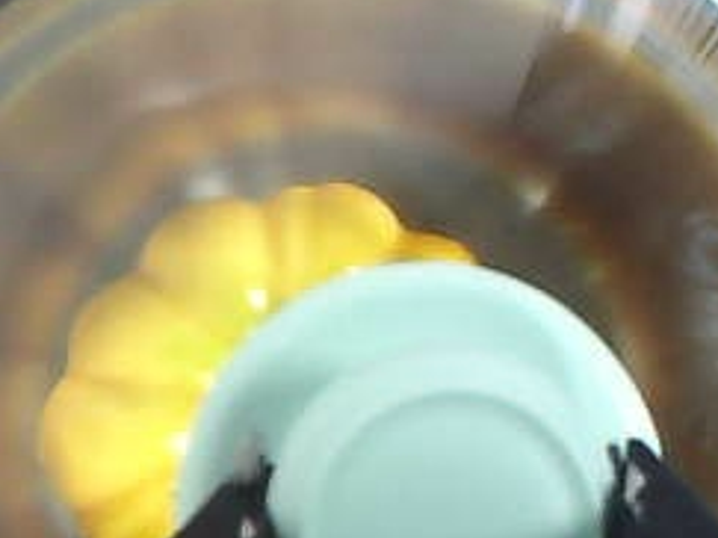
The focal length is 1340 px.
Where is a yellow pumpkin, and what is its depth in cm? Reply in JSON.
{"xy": [172, 350], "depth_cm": 18.3}
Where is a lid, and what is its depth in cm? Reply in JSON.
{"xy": [364, 202], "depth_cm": 19.3}
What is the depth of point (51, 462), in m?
0.170
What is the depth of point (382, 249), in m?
0.193
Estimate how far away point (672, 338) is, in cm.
17.9
